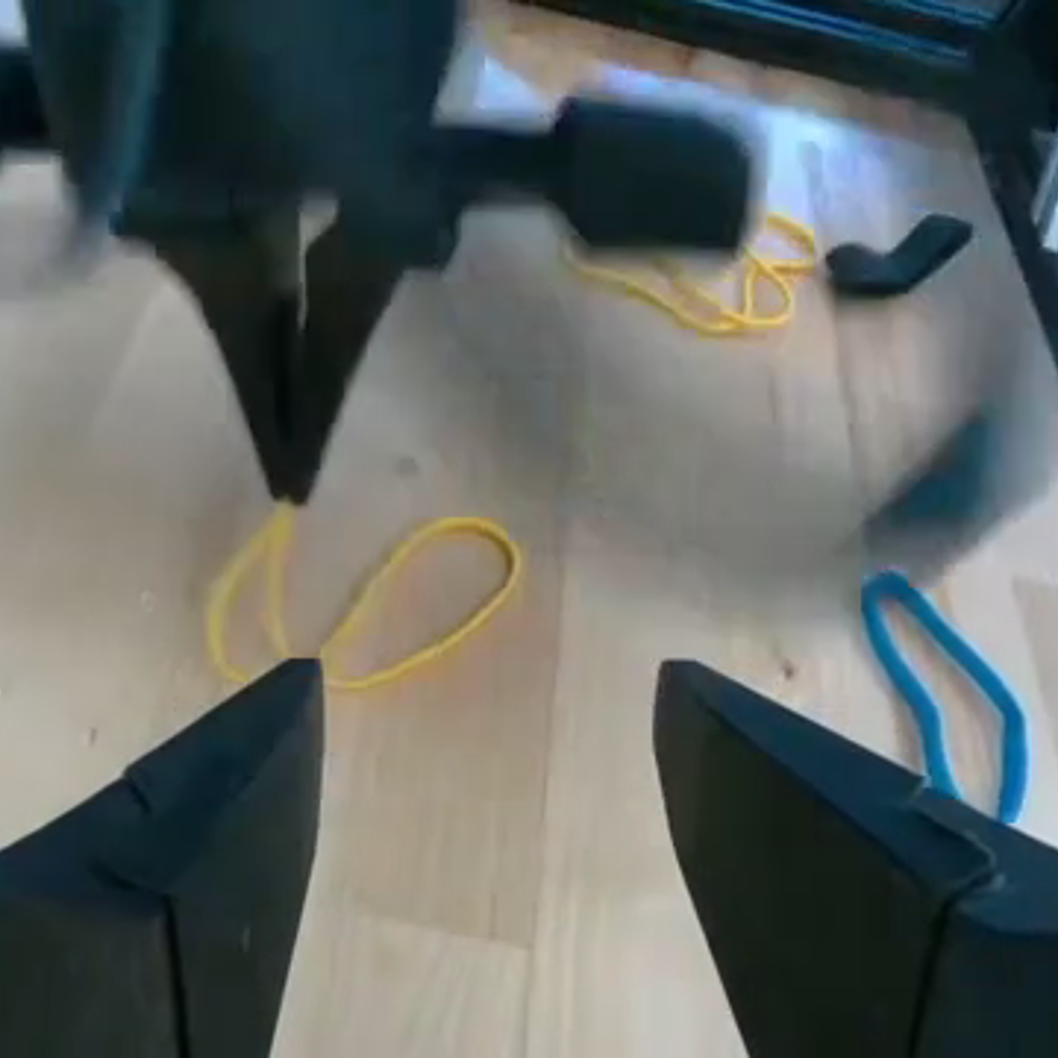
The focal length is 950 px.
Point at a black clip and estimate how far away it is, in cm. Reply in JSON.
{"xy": [897, 257], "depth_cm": 36.5}
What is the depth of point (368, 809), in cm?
21.9
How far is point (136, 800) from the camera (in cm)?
7.0
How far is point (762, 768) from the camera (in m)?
0.08
